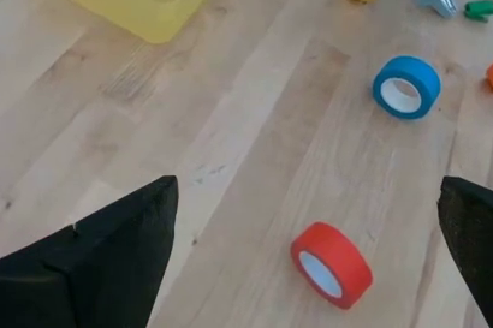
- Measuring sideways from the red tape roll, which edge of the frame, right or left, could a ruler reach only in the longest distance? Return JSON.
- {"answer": "left"}
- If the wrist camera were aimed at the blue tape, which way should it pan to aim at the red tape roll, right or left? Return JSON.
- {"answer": "left"}
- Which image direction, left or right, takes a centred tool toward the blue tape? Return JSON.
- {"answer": "right"}
